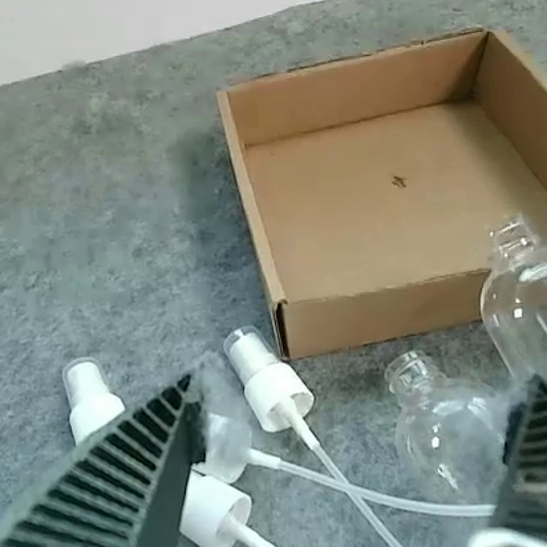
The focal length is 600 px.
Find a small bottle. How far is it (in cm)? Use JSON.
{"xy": [444, 425], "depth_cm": 22.7}
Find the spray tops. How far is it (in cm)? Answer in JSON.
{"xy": [268, 388], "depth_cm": 22.6}
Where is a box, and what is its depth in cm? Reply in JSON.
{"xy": [432, 303], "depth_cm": 23.3}
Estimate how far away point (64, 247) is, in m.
0.316
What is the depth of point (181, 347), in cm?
26.6
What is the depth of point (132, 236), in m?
0.314
